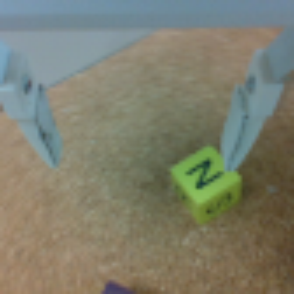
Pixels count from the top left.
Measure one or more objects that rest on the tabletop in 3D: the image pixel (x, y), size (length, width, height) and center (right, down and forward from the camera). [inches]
- yellow-green letter cube: [201, 180], [1.4, 1.4, 1.4], [1.6, 1.1, 10.2] in

